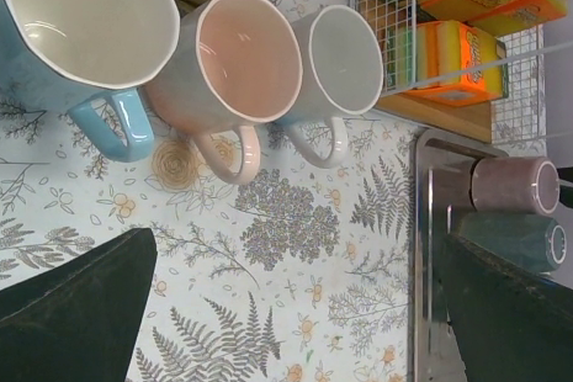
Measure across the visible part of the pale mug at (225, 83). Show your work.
Actual size: about 11.5 cm
Endpoints: (194, 142), (270, 3)
Size in pixels = sqrt((270 - 194)^2 + (142 - 3)^2) = 158 px
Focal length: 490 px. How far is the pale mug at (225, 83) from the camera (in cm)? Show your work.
Depth = focal length * actual size / size in pixels = 490 * 11.5 / 158 = 35.7 cm
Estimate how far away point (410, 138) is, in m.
0.586
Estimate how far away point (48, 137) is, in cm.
31.4
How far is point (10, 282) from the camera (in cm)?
29.4
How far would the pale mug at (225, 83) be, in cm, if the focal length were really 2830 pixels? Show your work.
Depth = focal length * actual size / size in pixels = 2830 * 11.5 / 158 = 206.0 cm
